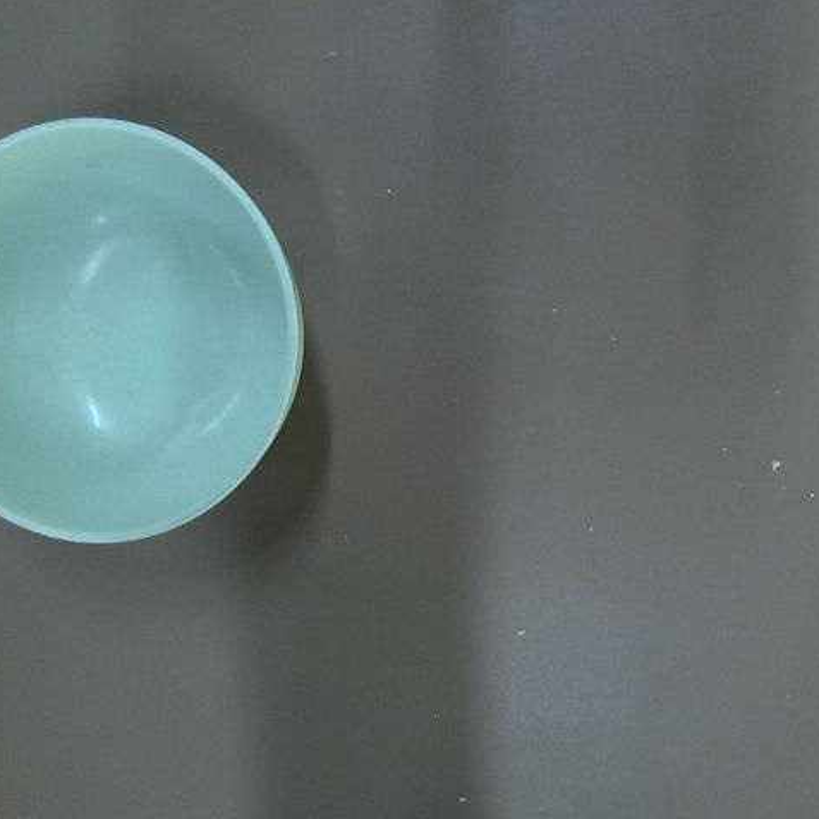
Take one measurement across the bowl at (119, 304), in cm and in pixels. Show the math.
Physical size ≈ 13.5 cm
Opposite edges: (118, 121), (118, 541)
Apparent size = 541 - 121 = 420 px
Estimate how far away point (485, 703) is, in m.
0.31
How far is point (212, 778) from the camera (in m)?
0.32
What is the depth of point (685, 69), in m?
0.29
